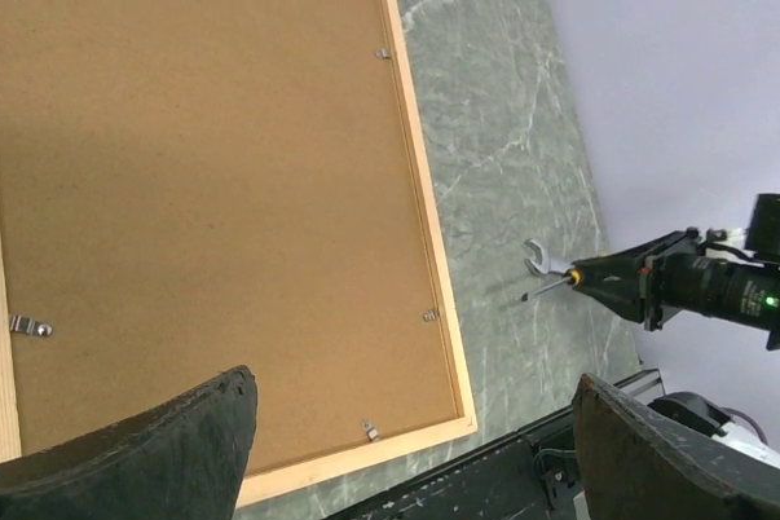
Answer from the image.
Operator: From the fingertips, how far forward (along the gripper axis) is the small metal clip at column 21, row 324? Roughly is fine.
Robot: Roughly 0.08 metres.
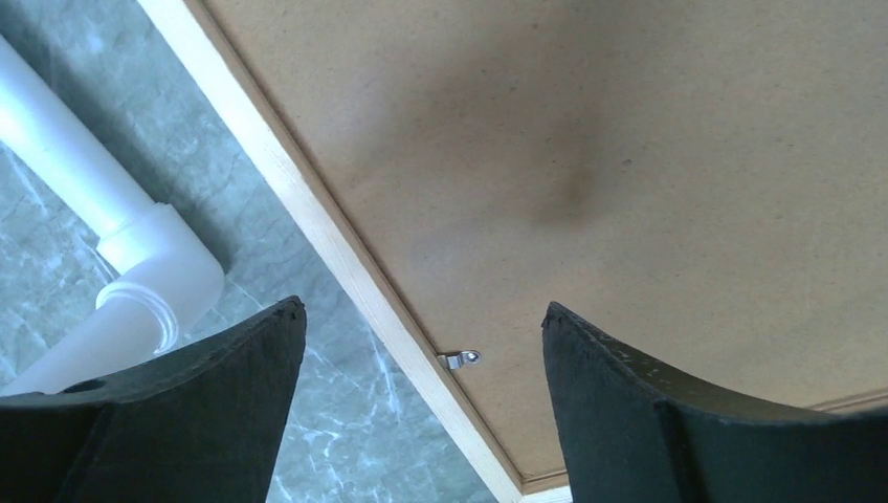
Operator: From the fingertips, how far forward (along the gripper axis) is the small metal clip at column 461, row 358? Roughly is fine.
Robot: Roughly 0.02 metres.
